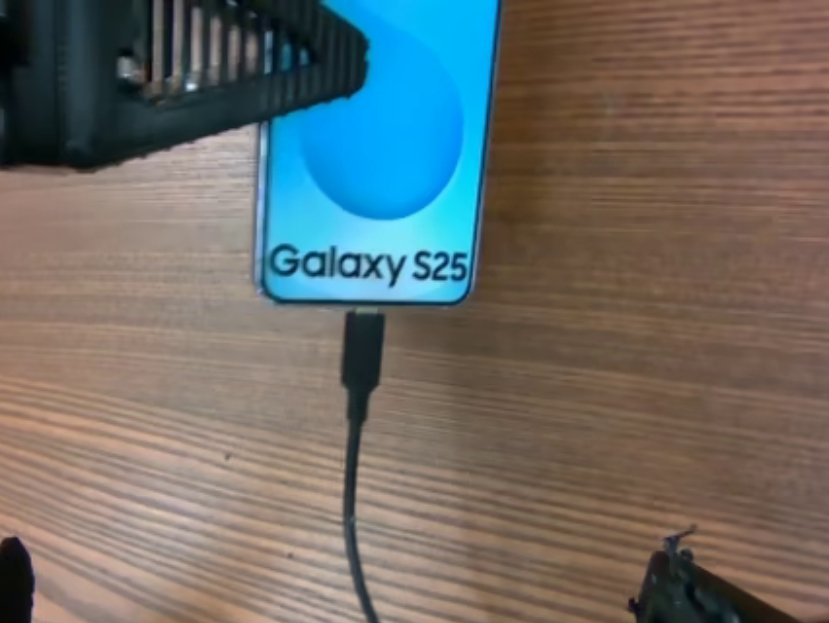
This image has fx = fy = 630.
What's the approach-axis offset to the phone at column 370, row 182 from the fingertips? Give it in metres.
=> 0.106 m.
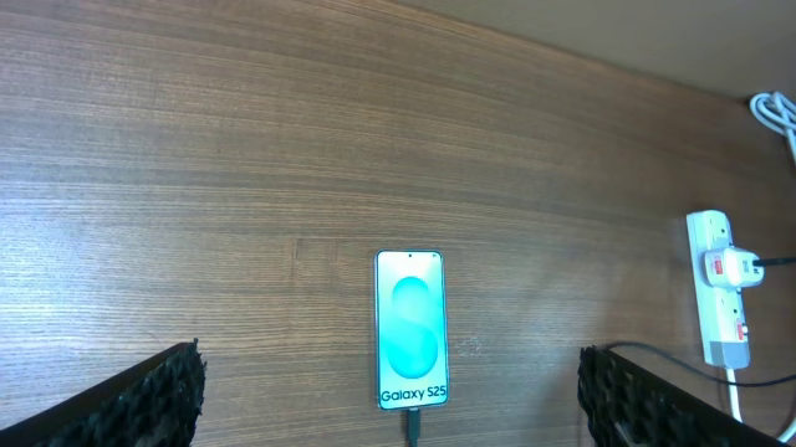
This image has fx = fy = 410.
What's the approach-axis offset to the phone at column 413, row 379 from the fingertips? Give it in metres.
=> 0.202 m.
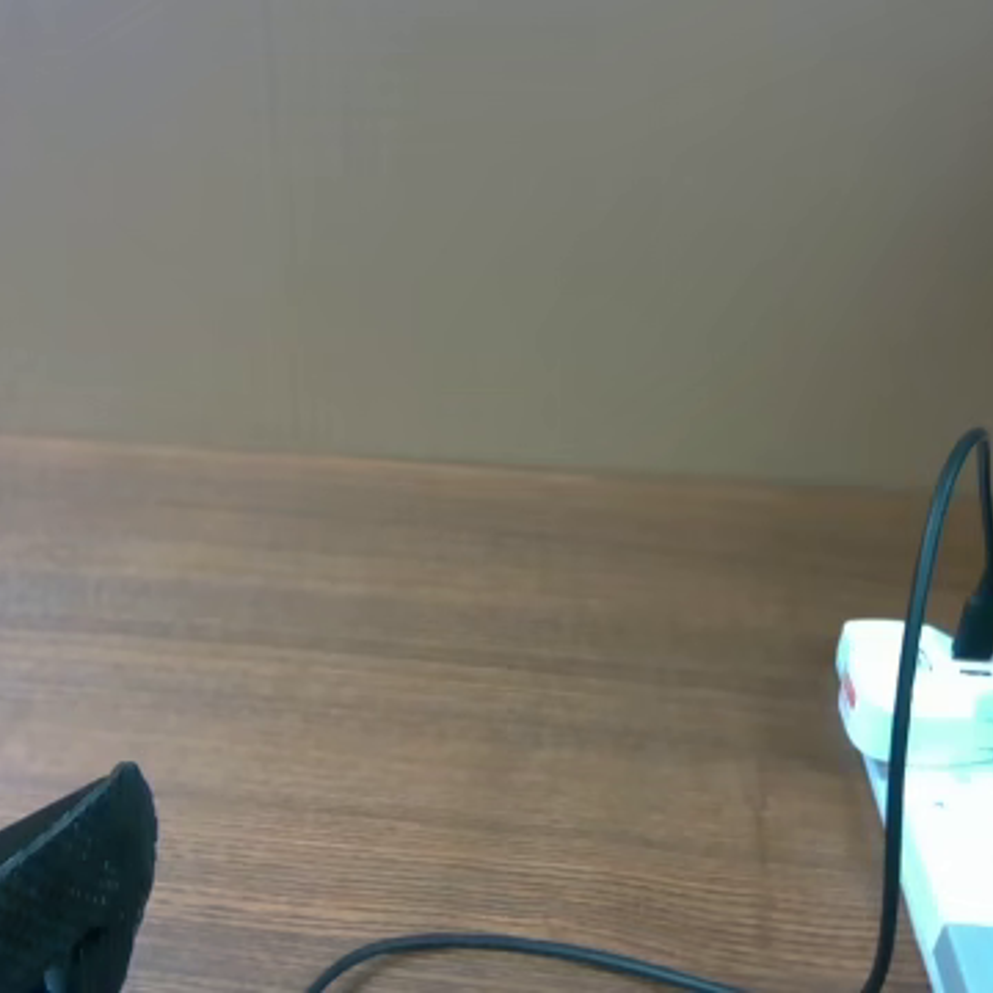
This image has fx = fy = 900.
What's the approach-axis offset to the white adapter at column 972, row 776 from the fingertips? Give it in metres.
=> 0.190 m.
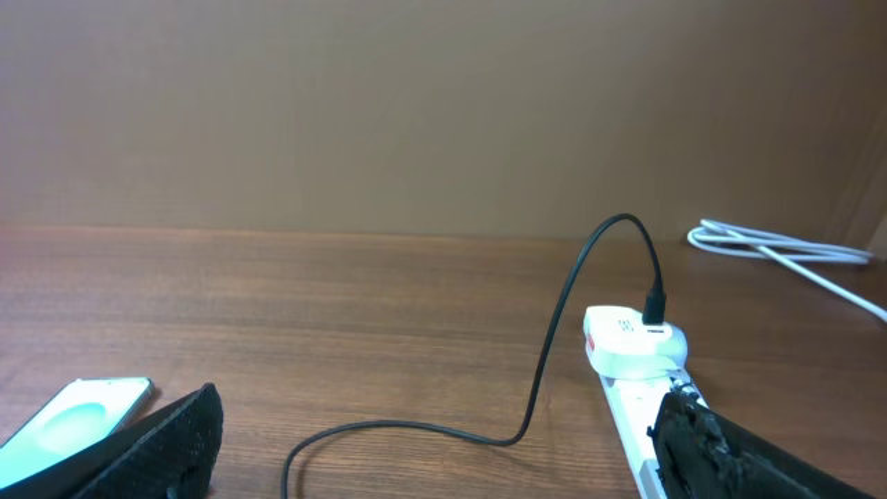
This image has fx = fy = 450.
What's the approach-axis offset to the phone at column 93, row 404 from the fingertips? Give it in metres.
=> 0.181 m.
